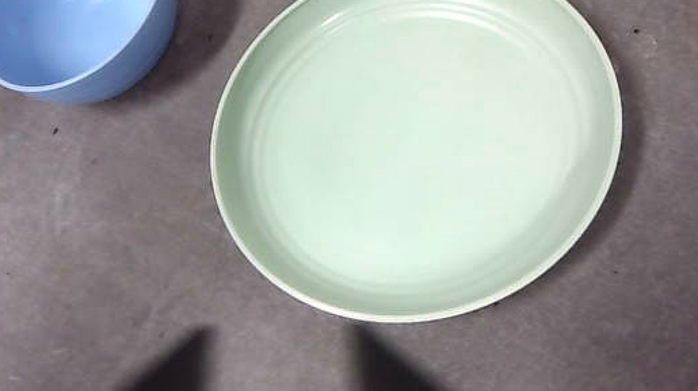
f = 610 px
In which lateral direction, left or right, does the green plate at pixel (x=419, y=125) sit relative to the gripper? Right, I think.
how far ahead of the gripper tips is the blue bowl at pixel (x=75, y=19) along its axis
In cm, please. Still 33.7 centimeters.
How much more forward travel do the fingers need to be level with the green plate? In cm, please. It's 21.0 centimeters.
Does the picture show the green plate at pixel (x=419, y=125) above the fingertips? Yes.
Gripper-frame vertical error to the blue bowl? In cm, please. Nudge it 3.3 centimeters up.
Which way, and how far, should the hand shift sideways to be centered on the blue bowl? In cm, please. 14.0 centimeters left, roughly.
